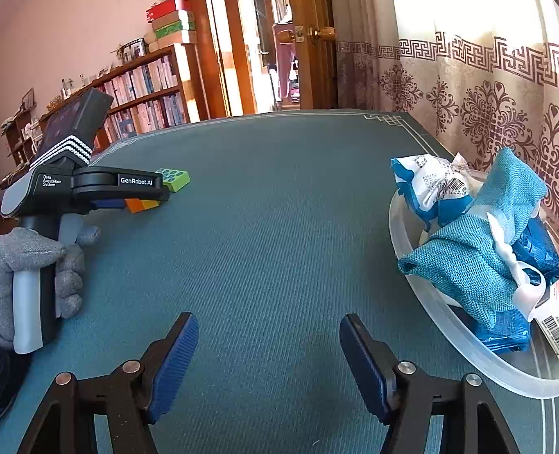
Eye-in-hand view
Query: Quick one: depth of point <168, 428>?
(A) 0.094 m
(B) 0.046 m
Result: (A)
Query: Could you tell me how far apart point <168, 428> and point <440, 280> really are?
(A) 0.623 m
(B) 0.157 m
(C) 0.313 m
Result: (B)
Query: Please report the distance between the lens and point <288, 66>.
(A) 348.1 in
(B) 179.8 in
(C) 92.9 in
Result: (C)
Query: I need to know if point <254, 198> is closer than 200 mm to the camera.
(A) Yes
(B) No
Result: (B)
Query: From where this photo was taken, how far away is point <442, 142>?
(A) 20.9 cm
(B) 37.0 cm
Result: (B)
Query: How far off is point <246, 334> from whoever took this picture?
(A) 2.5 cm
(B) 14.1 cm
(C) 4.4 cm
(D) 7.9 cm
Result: (B)
